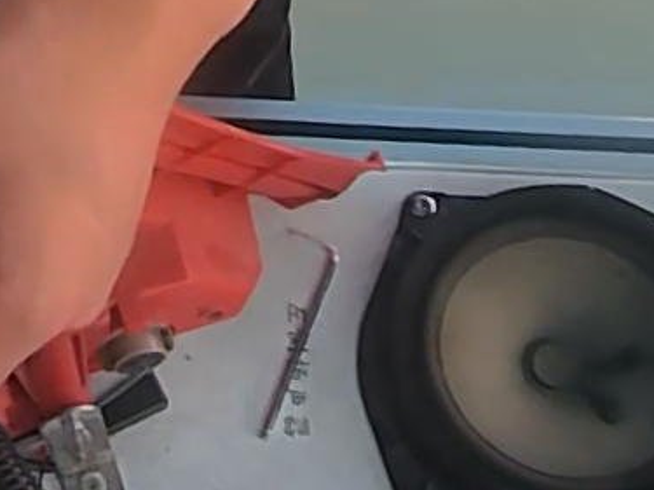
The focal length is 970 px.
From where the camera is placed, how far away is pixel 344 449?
44.2 cm

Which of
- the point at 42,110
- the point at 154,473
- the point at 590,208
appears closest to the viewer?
the point at 42,110

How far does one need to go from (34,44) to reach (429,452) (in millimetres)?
274

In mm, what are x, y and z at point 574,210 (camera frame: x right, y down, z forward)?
(119, -16, 486)

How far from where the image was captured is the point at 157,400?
441 mm

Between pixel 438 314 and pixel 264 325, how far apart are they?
83 millimetres

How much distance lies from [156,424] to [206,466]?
31mm

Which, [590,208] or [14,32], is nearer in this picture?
[14,32]

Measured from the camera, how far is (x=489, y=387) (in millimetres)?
449

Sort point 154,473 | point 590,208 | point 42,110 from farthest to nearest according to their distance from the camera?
point 590,208, point 154,473, point 42,110

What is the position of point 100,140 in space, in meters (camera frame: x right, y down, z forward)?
(-0.056, -0.026, 0.237)

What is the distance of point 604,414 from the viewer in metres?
0.449

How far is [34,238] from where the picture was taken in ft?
0.752

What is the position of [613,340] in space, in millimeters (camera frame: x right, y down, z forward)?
(133, 45, 469)

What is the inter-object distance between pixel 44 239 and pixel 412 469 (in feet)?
0.830

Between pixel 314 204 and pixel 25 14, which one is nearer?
pixel 25 14

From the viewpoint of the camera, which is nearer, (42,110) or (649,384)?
(42,110)

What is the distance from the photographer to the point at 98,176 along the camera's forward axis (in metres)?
0.240

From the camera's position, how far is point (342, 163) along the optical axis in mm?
483

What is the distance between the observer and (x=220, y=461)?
0.431 m

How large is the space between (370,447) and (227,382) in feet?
0.237

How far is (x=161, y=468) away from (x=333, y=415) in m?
0.083

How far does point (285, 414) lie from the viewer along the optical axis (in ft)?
1.467
